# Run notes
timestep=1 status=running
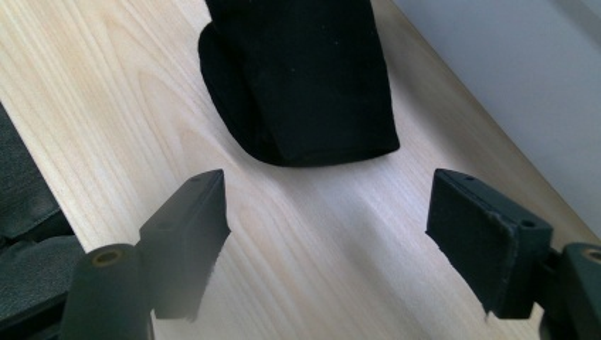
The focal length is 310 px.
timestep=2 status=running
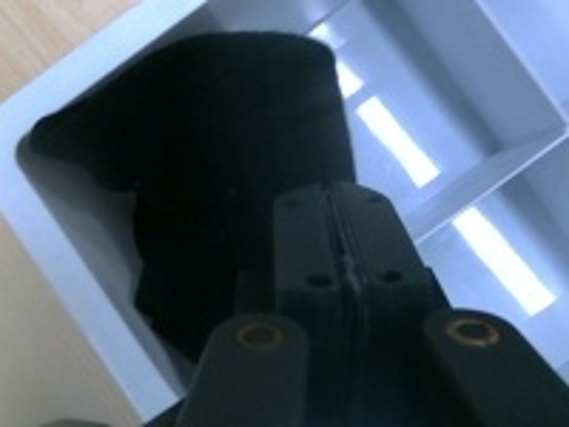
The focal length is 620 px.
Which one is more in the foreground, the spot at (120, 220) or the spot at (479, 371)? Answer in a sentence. Looking at the spot at (120, 220) and the spot at (479, 371), what sits nearer the lens is the spot at (479, 371).
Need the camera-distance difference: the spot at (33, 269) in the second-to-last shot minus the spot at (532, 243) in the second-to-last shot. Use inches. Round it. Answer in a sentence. How much farther the spot at (33, 269) in the second-to-last shot is than the spot at (532, 243) in the second-to-last shot from the camera: 7 inches.
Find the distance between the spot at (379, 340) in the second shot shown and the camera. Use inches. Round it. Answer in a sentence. Seen from the camera, the spot at (379, 340) in the second shot shown lies at a depth of 3 inches.
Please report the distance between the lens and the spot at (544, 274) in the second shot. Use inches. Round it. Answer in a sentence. The depth of the spot at (544, 274) in the second shot is 9 inches.
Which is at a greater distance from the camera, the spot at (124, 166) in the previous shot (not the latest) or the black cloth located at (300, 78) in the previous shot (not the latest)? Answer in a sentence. When the spot at (124, 166) in the previous shot (not the latest) and the black cloth located at (300, 78) in the previous shot (not the latest) are compared by camera distance, the farther is the spot at (124, 166) in the previous shot (not the latest).
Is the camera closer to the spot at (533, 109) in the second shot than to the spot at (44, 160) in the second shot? no
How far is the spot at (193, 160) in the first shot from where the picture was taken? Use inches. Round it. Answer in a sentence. The scene depth at the spot at (193, 160) in the first shot is 6 inches.
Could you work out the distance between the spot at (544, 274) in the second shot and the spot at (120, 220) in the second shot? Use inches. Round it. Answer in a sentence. The segment joining the spot at (544, 274) in the second shot and the spot at (120, 220) in the second shot has a length of 6 inches.
